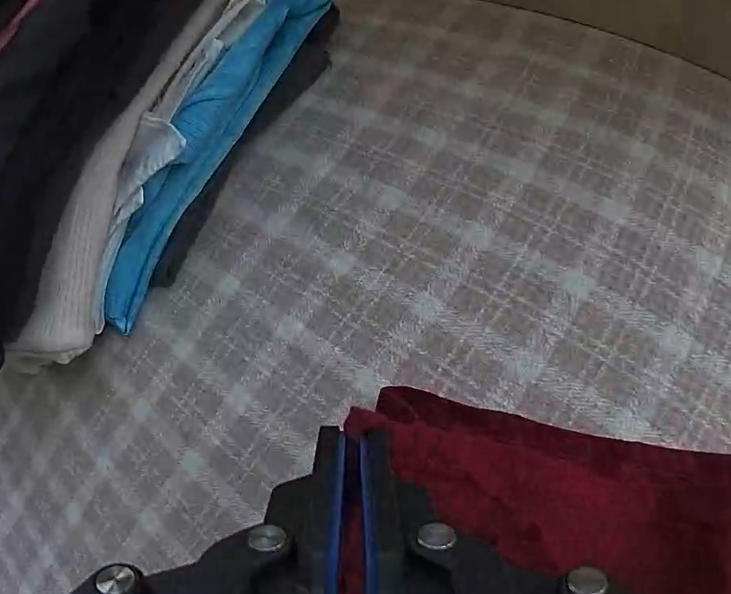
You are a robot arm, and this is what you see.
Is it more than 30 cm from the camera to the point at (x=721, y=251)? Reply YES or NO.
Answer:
NO
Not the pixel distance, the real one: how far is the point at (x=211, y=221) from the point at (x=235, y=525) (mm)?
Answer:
approx. 158 mm
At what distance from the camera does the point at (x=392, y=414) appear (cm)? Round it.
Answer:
approx. 18 cm
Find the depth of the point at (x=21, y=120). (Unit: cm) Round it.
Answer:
approx. 17 cm
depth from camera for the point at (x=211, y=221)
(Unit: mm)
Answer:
approx. 257 mm
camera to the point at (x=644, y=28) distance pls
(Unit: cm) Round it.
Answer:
approx. 21 cm
